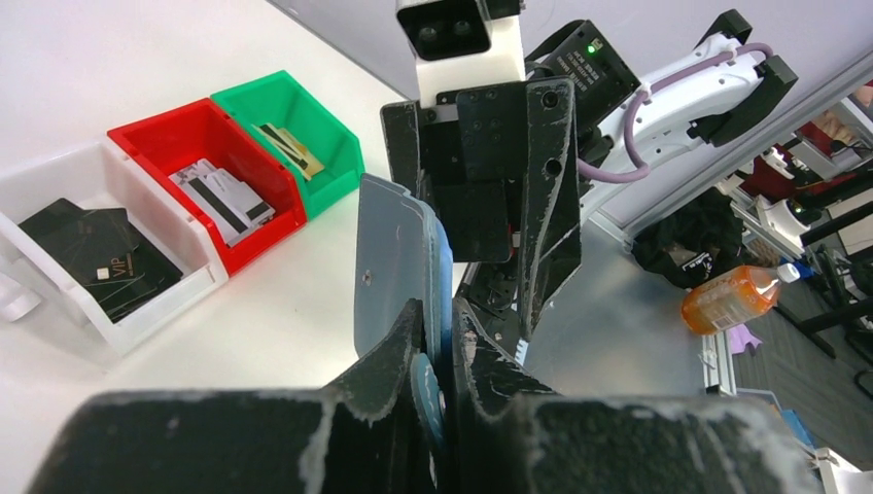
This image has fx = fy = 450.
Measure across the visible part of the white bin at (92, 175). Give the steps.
True size ≈ 14.2 cm
Edges: (45, 298), (154, 181)
Size in the image = √((154 - 45)² + (298 - 181)²) = 160 px
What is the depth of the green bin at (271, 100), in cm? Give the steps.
True size ≈ 18.3 cm
Edges: (253, 80), (345, 193)
Size in the image = √((345 - 253)² + (193 - 80)²) = 146 px
Depth = focal length · true size / size in the image = 450 · 18.3 / 146 = 56.4 cm
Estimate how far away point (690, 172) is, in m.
0.825
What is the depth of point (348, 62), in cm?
80.2
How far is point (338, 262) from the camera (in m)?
0.577
